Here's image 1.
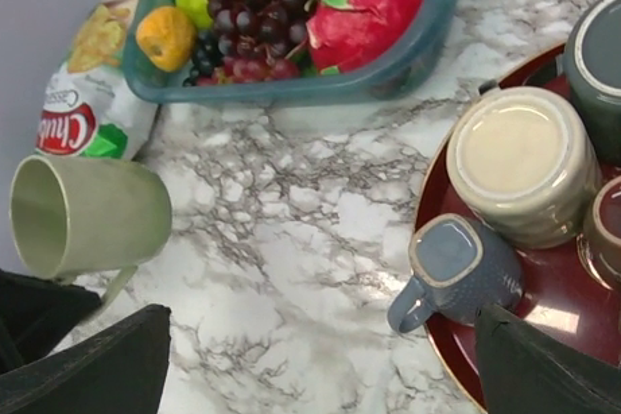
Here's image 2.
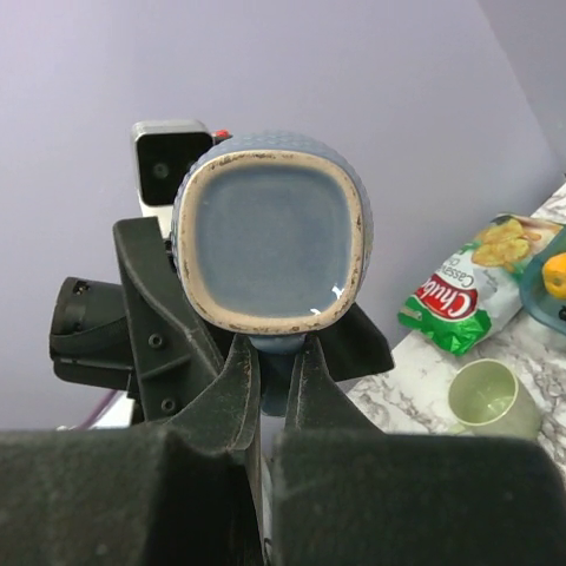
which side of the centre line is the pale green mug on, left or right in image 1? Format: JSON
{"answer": "left"}
